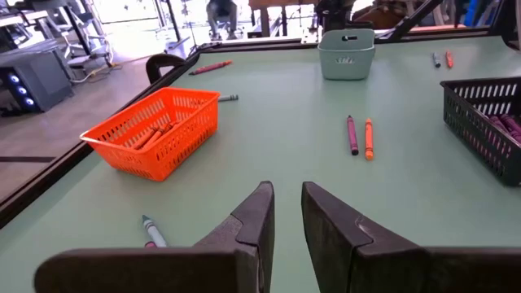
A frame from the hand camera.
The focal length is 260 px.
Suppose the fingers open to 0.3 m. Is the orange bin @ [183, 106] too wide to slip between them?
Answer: No
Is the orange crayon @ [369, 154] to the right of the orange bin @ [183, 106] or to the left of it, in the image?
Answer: Right
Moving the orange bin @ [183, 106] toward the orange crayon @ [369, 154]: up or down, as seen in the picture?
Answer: Down
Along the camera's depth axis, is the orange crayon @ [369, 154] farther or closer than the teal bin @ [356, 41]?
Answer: Closer
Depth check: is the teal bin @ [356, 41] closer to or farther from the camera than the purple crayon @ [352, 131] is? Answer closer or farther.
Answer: Farther
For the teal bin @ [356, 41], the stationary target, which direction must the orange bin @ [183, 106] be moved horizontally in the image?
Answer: Right
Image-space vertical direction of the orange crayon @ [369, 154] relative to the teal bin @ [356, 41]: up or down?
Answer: Down
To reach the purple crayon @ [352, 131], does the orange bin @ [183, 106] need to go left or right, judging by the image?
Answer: Right
